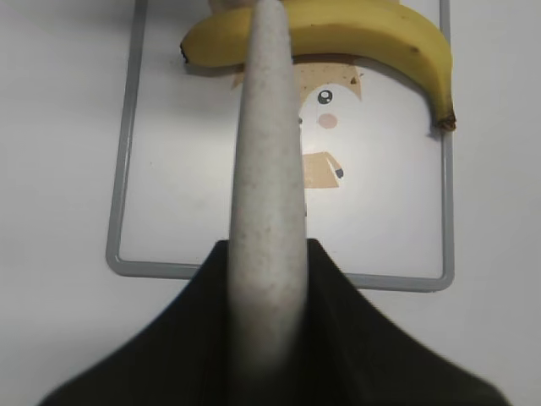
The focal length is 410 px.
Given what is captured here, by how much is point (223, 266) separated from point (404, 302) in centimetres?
21.0

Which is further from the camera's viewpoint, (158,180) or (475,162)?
(475,162)

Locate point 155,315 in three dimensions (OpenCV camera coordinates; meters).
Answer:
(-0.073, 0.080, 0.260)

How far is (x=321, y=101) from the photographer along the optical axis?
0.28 m

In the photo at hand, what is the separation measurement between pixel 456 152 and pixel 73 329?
27.4cm

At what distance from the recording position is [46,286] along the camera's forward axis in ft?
0.84

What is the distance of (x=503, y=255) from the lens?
0.28 meters

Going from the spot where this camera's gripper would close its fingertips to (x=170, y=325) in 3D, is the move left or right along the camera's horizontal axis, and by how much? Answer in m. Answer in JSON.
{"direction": "left", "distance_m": 0.018}

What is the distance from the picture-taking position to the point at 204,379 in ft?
0.20

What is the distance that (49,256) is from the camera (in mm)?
258

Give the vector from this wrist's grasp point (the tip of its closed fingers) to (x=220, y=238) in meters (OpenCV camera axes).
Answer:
(-0.032, 0.007, 0.142)

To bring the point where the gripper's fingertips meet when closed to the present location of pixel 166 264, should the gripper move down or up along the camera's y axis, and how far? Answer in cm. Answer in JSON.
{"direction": "down", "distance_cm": 2.3}

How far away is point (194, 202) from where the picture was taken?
265 mm

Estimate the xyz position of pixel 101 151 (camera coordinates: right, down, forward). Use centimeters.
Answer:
(-11.0, -2.3, 26.8)

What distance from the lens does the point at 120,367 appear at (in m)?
0.06

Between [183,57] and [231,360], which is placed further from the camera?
[183,57]

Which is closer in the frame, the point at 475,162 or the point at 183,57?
the point at 183,57

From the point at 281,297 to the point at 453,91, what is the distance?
26.0cm

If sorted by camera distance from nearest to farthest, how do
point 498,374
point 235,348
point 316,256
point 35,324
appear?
1. point 235,348
2. point 316,256
3. point 35,324
4. point 498,374

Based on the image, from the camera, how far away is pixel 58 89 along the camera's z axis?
10.65 inches

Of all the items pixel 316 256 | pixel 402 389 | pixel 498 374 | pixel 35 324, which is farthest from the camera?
pixel 498 374

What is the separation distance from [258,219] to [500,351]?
26.3cm

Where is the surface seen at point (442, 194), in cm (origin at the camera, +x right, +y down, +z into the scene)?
(11.4, 0.5, 28.0)

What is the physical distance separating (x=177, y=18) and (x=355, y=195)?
0.17 m

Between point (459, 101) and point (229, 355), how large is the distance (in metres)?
0.27

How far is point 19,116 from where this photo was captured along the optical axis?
26.7 cm

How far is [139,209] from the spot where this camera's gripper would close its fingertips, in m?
0.16
